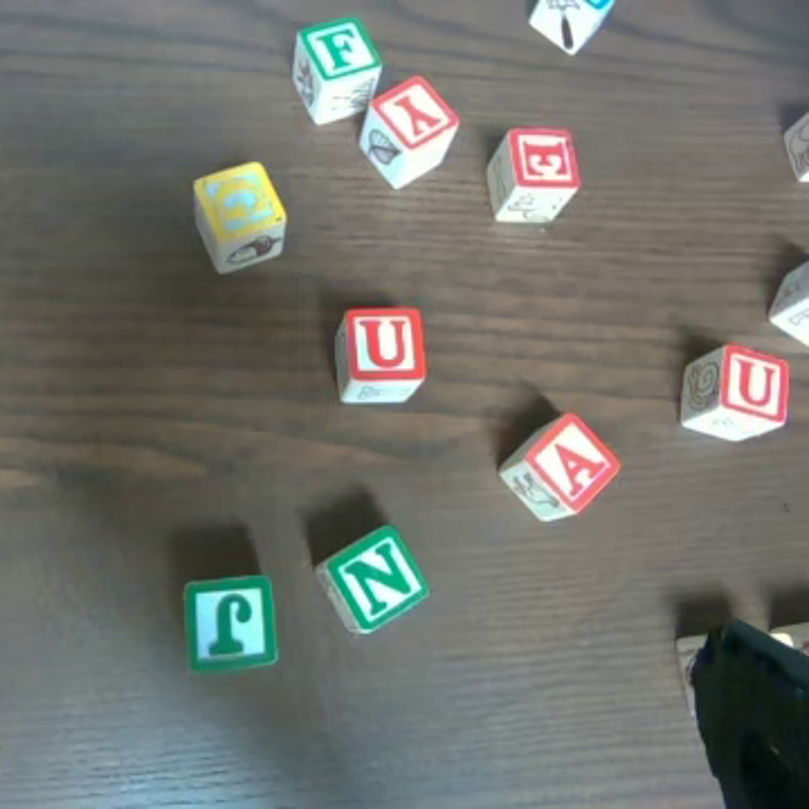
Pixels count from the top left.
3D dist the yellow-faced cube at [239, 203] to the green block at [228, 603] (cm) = 15.6
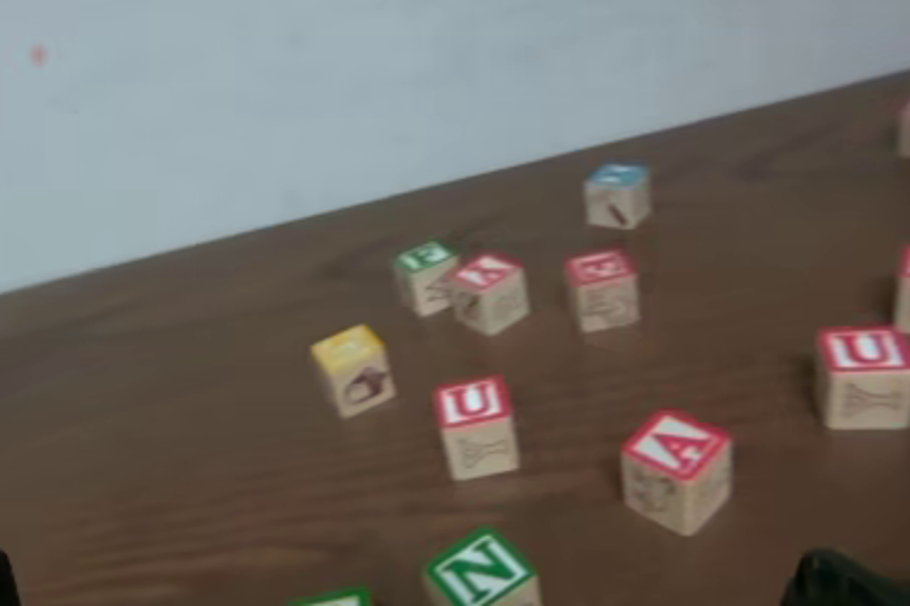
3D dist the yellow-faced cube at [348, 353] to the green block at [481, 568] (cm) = 15.3
